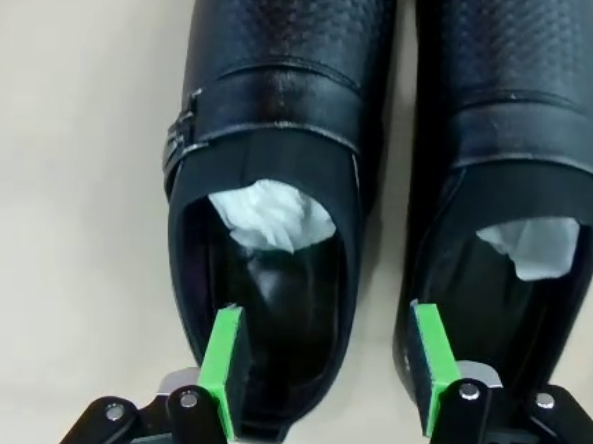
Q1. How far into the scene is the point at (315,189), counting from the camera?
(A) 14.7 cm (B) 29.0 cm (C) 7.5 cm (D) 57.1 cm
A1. (A)

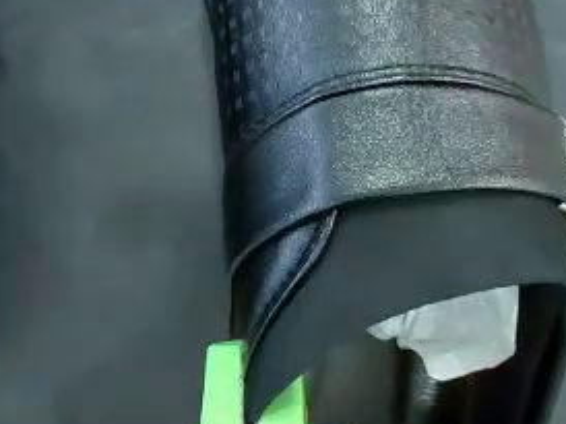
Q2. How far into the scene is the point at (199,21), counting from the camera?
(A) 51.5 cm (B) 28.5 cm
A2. (B)

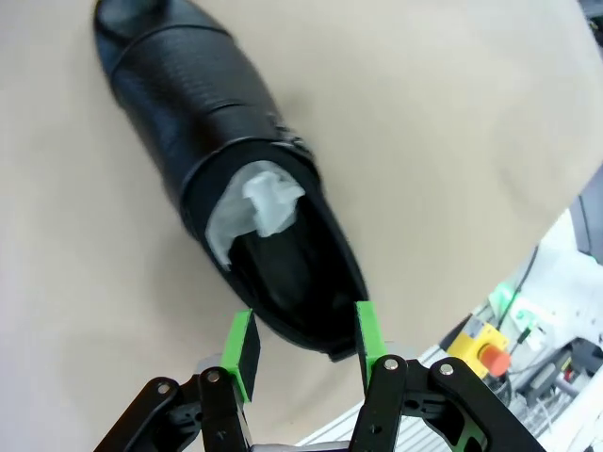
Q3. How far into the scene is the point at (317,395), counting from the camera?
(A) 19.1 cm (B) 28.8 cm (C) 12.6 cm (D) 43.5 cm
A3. (B)

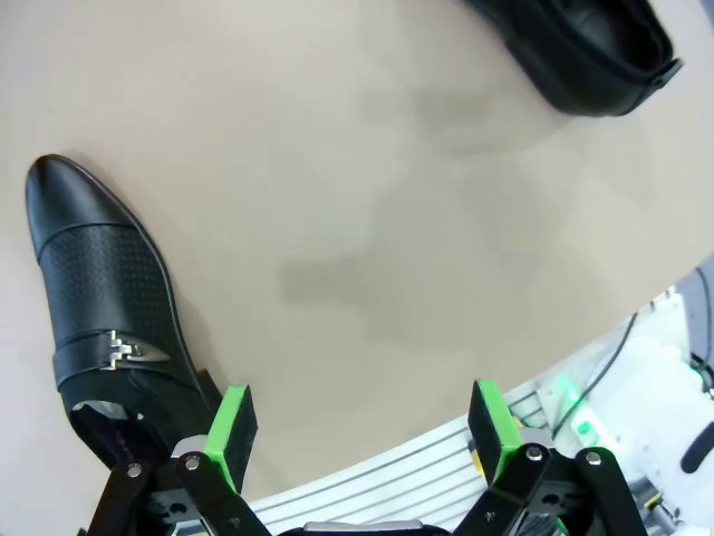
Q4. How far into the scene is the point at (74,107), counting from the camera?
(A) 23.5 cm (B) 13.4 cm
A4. (A)

